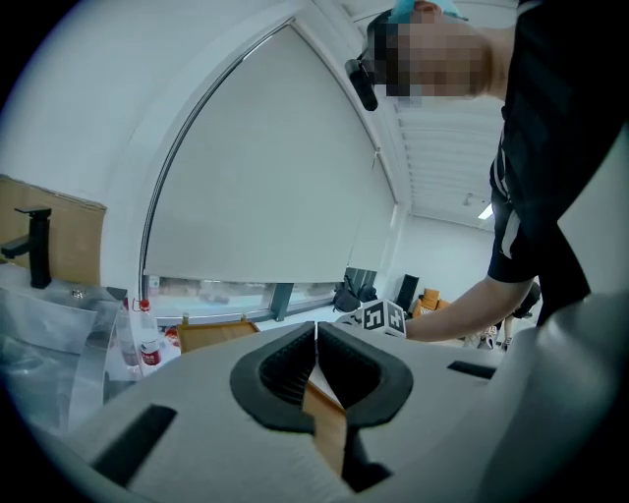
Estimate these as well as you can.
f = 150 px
How far does the camera sit from the spot at 420,258 in feet? -> 11.2 feet
Distance of the spot at 301,179 from camera < 4 feet? -> Yes
Estimate how far from the lens the spot at 437,307 is. In feet, please. -> 9.5 feet
Does the spot at 334,150 or the spot at 313,298 sit farther from the camera? -> The spot at 313,298
Depth check: which is nearer the camera, the spot at 412,218 or the spot at 236,239? -> The spot at 236,239
Now find how far the spot at 437,307 is from the spot at 412,218. In feet, please. -> 8.2 feet
Please determine how far apart the spot at 420,258 and the spot at 334,150 are. In feet, please. -> 12.0 feet
I'd like to know the distance between the spot at 313,298 and the spot at 236,239. In feet, please. -> 4.3 feet
